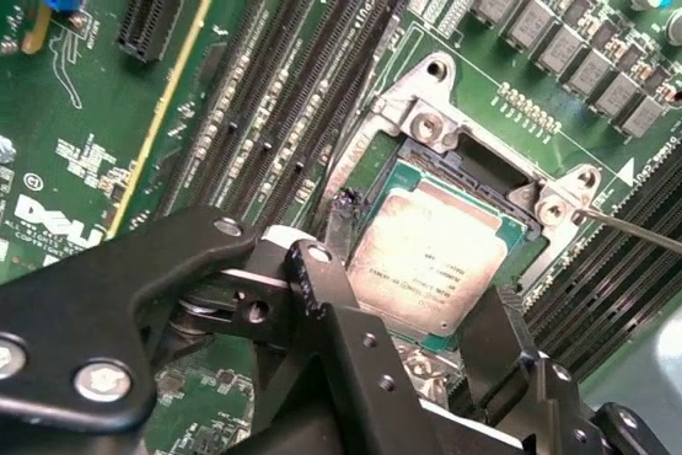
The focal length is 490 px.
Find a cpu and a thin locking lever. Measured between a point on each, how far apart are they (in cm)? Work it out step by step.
Cpu: at (422, 246), depth ≈ 14.5 cm
Thin locking lever: at (680, 246), depth ≈ 11.3 cm
Gap in the image plane ≈ 5.8 cm
Depth gap = 14.5 - 11.3 = 3.2 cm
Total distance = sqrt(gap in the image plane^2 + depth gap^2) = sqrt(5.8^2 + 3.2^2) = 6.6 cm
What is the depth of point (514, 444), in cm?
9.1
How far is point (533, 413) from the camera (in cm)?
10.5
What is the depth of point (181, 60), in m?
0.126
